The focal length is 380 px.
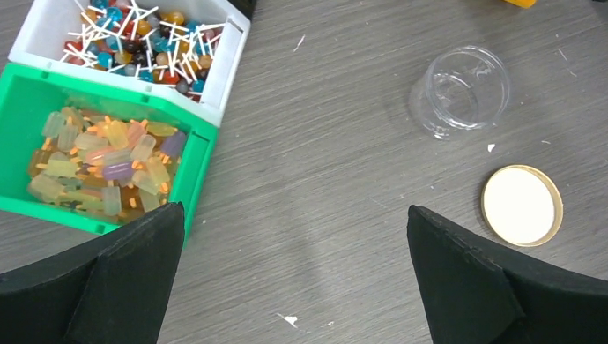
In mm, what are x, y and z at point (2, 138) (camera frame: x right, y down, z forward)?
(-258, -28, 319)

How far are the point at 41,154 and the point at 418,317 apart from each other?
0.40 metres

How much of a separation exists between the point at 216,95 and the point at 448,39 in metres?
0.28

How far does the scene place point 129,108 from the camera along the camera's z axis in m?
0.34

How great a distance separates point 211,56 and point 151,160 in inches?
4.79

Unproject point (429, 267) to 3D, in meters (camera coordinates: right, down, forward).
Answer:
(0.041, 0.031, 0.126)

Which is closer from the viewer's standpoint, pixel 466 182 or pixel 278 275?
pixel 278 275

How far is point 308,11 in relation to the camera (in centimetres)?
43.4

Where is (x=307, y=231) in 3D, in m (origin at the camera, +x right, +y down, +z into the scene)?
(0.004, 0.060, 0.385)

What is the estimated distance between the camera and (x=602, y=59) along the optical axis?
44.8cm

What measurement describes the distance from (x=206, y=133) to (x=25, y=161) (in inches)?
6.75

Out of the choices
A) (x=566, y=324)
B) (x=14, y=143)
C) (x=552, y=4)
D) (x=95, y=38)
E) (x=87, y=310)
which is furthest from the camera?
(x=552, y=4)

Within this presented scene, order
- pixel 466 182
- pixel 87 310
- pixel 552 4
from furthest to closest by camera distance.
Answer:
pixel 552 4 → pixel 466 182 → pixel 87 310

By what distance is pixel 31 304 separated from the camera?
6.5cm

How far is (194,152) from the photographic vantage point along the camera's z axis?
35.0 centimetres

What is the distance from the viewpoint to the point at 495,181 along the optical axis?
404 millimetres

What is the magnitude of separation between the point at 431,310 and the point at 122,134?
32.5 centimetres

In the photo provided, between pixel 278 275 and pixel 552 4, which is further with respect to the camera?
pixel 552 4

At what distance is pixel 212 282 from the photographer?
1.210ft

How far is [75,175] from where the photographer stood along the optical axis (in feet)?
1.15

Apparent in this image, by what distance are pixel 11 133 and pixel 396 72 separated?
382 millimetres

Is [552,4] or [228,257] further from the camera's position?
[552,4]

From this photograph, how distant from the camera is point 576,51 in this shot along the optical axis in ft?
1.47
